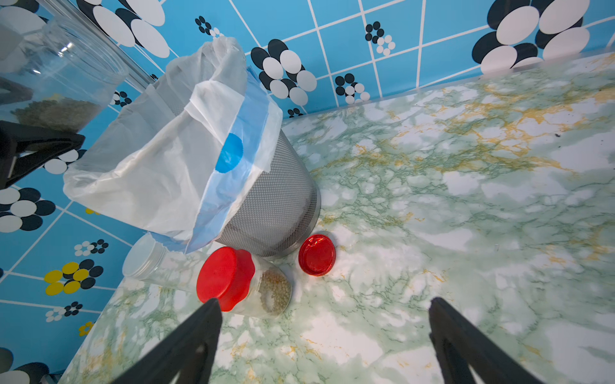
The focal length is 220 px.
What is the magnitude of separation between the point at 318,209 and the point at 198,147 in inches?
9.87

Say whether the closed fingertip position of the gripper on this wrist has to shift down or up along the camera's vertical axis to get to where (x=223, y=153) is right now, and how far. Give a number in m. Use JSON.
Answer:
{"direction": "up", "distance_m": 0.077}

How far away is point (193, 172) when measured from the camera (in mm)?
203

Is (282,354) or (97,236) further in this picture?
(97,236)

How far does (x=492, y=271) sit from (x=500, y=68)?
386 mm

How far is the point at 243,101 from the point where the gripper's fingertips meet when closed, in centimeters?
18.3

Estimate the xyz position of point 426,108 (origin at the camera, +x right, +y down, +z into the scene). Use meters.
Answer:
(0.217, -0.150, 0.436)

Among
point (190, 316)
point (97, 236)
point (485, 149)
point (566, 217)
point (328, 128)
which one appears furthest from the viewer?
point (97, 236)

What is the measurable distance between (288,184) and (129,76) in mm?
696

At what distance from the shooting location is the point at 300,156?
20.52 inches

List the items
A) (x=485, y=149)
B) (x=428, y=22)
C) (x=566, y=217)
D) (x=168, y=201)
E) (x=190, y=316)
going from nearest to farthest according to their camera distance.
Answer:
(x=190, y=316)
(x=168, y=201)
(x=566, y=217)
(x=485, y=149)
(x=428, y=22)

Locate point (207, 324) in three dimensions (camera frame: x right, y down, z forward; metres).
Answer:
(-0.045, 0.051, 0.085)

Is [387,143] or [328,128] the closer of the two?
[387,143]

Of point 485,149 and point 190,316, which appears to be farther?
point 485,149

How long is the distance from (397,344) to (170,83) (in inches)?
18.57

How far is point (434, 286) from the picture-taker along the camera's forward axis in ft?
0.90

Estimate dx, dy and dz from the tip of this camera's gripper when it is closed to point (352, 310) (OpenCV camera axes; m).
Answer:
(0.046, 0.110, 0.204)

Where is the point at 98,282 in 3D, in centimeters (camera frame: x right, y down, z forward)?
(-60.9, 24.2, 58.8)

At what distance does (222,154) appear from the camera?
17.5cm

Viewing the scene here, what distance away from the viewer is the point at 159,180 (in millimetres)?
197

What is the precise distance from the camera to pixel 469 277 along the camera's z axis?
265 millimetres

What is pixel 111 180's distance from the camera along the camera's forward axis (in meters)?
0.18

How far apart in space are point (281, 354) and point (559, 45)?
0.66 m

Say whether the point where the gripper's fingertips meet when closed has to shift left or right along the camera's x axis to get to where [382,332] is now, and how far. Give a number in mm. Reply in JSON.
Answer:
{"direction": "right", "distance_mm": 79}

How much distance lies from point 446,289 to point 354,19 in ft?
1.55

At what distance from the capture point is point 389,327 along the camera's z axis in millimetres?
272

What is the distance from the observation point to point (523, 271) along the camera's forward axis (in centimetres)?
24.8
